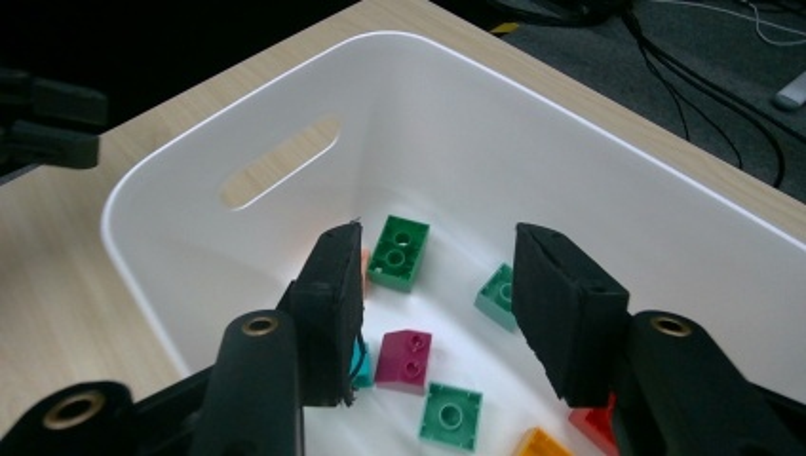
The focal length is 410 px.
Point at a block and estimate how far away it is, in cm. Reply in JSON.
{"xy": [398, 251], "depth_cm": 28.7}
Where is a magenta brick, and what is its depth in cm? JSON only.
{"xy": [402, 369], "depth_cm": 24.0}
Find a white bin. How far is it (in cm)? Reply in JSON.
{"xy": [457, 154], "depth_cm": 26.1}
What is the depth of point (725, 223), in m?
0.163
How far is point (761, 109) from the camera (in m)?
1.269
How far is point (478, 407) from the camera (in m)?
0.235
